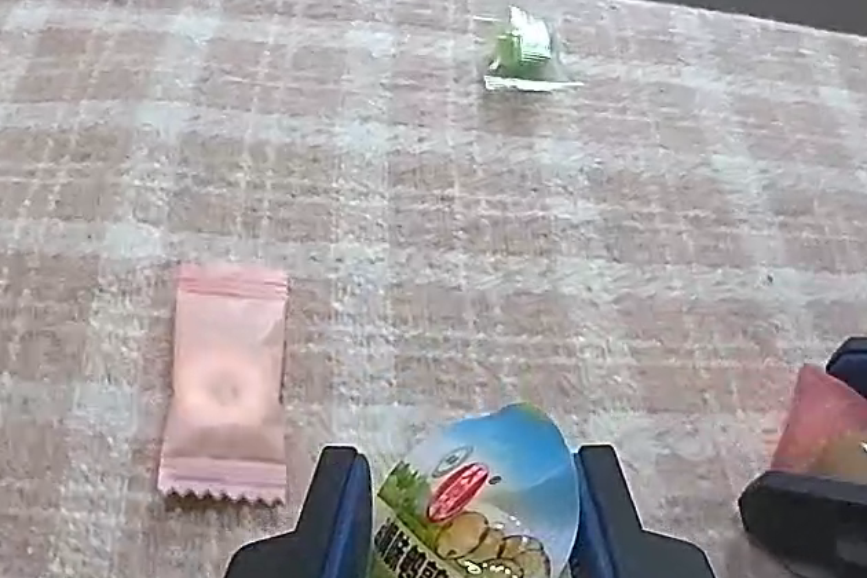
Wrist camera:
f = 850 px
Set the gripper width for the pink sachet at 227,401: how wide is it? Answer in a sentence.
The real width of the pink sachet at 227,401 is roughly 20 mm.
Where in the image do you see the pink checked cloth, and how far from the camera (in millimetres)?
761,194, 212 mm
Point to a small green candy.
523,52
